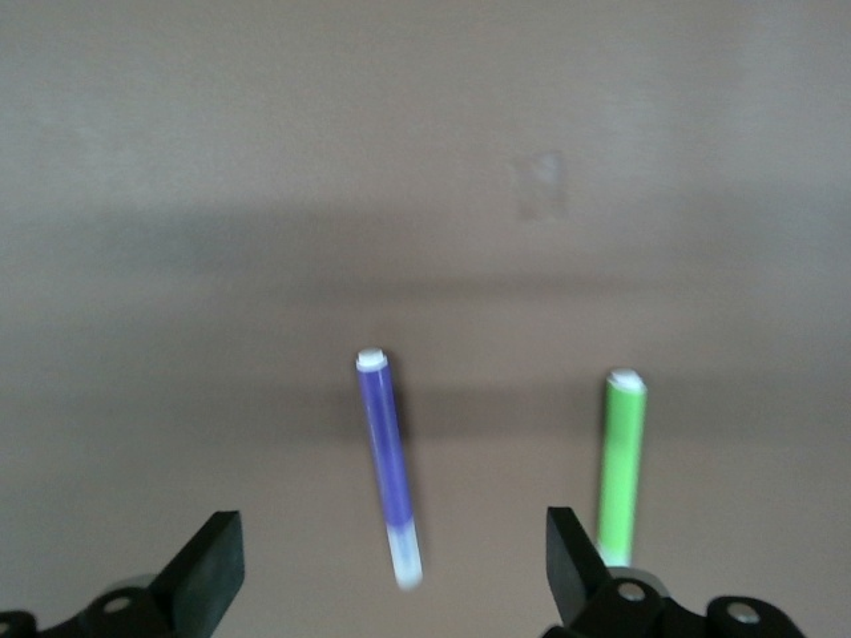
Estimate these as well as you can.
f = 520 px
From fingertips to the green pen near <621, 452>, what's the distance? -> 14.0cm
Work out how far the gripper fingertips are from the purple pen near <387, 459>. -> 10.2cm
